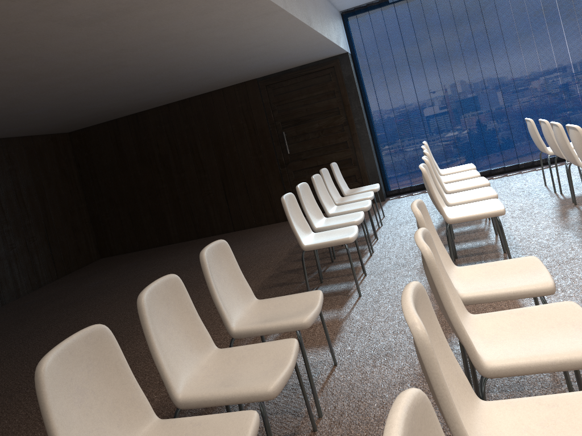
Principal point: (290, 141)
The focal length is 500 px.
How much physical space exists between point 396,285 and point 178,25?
8.97 ft

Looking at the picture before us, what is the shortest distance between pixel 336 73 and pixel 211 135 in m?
2.41

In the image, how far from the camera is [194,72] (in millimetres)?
6359

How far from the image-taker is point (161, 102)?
27.6ft

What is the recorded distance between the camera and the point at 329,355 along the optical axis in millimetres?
3086

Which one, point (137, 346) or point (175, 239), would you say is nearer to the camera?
point (137, 346)

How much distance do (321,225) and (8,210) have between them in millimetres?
5467

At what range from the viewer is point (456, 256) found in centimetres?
432

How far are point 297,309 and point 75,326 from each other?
3522 millimetres

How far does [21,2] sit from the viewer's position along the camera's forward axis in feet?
9.05

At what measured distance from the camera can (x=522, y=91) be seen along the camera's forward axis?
7531mm

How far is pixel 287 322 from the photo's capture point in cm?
251

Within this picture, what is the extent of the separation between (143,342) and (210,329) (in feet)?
1.97

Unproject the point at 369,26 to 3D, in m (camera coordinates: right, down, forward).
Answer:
(1.27, -1.86, 8.06)

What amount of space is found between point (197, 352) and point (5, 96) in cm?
392

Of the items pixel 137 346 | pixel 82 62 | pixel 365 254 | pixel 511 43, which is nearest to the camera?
pixel 137 346

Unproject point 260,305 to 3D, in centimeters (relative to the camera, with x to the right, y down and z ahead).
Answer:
(-18, 96, 290)

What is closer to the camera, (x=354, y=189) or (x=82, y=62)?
(x=82, y=62)

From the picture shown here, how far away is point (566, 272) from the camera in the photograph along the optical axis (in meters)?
3.44

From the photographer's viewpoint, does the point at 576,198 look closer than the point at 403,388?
No

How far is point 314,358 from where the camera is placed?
10.2ft

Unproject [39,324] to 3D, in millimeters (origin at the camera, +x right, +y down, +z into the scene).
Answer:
(-2845, 2076, 5635)

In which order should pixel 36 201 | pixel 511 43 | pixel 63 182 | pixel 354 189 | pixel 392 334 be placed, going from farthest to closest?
pixel 63 182 → pixel 36 201 → pixel 511 43 → pixel 354 189 → pixel 392 334
